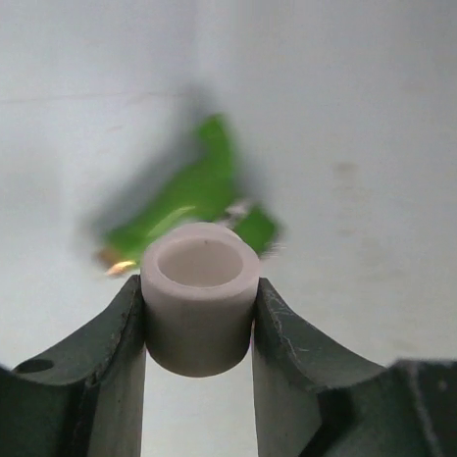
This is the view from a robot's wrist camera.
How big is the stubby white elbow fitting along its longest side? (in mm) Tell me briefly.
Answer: close to 47 millimetres
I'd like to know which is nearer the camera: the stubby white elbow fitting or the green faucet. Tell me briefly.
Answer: Looks like the stubby white elbow fitting.
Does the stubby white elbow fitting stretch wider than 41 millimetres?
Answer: No.
